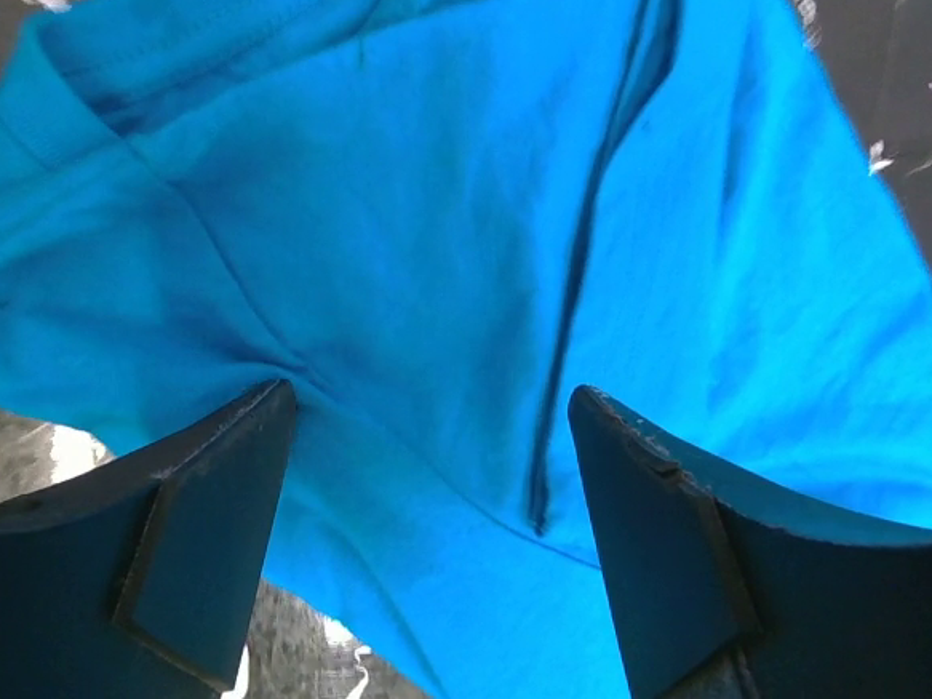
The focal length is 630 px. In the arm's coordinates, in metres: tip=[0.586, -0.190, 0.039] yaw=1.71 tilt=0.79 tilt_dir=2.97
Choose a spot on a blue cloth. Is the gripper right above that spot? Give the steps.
Blue cloth: at (480, 175)
Where the gripper would land: (415, 388)
Error right in the picture ≈ 0.016 m
Error up in the picture ≈ 0.055 m
Picture right, in the arm's axes = (cos(yaw), sin(yaw)) = (cos(1.71), sin(1.71)) = (-0.139, 0.990)
Picture up, in the arm's axes = (-sin(yaw), cos(yaw)) = (-0.990, -0.139)
Move = error right × picture right + error up × picture up = 0.016 × (-0.139, 0.990) + 0.055 × (-0.990, -0.139) = (-0.057, 0.008) m
Target = tip + move = (0.586, -0.190) + (-0.057, 0.008) = (0.529, -0.182) m
Distance to move = √((-0.057)² + 0.008²) = 0.058 m
Lined up (within 0.02 m)? 0.058 ≥ 0.02, so no
